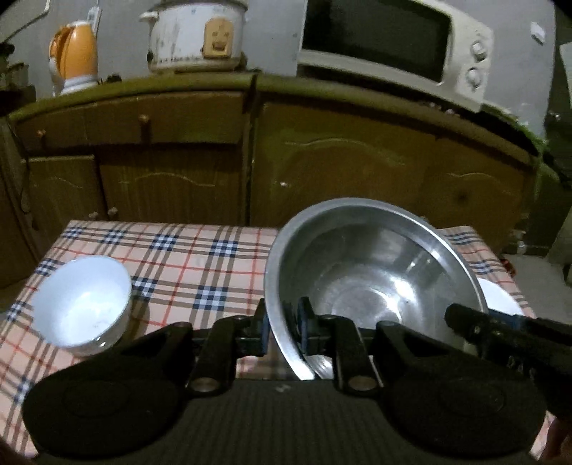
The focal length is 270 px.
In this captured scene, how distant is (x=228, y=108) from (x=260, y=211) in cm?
23.5

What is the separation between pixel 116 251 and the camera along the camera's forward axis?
0.364 metres

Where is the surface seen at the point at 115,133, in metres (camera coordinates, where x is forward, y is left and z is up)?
(0.449, 0.361, 0.237)

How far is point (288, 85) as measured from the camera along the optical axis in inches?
16.48

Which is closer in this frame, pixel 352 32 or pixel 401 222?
pixel 401 222

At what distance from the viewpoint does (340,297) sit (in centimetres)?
20.1

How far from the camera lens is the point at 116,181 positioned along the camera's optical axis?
1.778ft

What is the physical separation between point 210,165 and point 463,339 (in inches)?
20.55

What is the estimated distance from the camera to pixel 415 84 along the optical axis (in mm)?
458

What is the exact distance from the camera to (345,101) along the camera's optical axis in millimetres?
433

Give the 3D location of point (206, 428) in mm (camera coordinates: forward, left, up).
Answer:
(44, 16, -38)

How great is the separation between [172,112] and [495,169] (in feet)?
2.401

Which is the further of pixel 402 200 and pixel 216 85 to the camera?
pixel 402 200

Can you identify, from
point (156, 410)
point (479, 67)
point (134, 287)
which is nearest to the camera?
point (156, 410)

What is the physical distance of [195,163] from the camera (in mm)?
520

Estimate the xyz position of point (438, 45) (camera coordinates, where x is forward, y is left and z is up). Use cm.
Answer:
(39.1, -34.0, 43.9)

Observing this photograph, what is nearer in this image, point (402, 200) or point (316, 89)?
point (316, 89)

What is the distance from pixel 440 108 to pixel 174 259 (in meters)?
0.668

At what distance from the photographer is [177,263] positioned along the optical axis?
365mm

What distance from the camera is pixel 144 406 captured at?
0.046 m

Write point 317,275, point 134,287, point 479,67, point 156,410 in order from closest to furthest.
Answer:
point 156,410 → point 317,275 → point 134,287 → point 479,67

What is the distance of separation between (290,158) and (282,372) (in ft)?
1.297

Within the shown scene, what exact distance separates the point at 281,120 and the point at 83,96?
0.464 metres
